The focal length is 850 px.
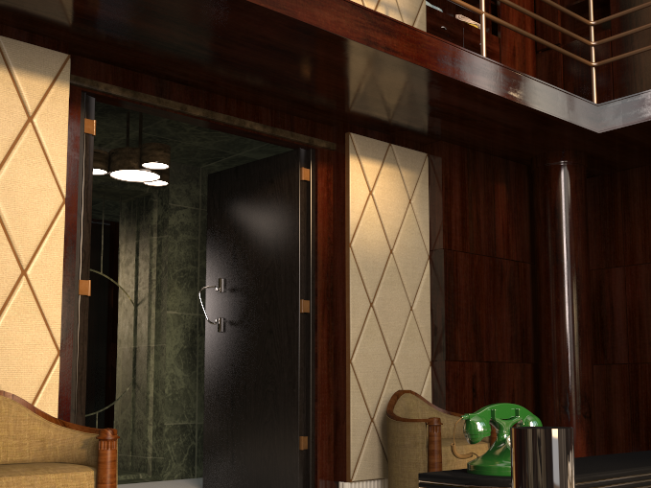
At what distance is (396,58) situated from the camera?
3.60 m

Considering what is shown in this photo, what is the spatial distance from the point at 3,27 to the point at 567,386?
3.35 m

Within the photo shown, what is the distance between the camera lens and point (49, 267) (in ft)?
10.7

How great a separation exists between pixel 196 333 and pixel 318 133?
176 centimetres

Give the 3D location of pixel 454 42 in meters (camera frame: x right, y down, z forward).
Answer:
(0.78, -1.21, 5.17)

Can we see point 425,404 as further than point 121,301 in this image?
No

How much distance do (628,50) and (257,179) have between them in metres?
2.45

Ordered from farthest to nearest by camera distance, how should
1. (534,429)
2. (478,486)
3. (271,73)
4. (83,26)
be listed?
(271,73)
(83,26)
(478,486)
(534,429)

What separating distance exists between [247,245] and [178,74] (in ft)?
3.68

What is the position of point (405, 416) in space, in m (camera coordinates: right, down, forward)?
(0.39, 0.86, 4.17)

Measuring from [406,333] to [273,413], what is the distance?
32.4 inches

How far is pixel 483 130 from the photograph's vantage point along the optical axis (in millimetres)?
4571

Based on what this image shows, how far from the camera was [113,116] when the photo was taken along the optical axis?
4.67 meters

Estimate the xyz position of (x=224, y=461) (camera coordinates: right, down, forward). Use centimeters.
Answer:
(-54, 117, 452)

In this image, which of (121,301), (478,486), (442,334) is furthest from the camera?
(121,301)

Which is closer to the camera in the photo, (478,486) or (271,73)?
(478,486)

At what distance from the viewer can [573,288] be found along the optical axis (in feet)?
15.7

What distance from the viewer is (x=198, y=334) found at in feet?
18.1

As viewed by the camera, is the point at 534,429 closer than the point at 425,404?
Yes

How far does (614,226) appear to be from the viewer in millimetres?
5355

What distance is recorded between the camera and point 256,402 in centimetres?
440

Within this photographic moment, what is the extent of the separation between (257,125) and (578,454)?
8.22 feet

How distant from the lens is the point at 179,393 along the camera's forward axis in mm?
5363
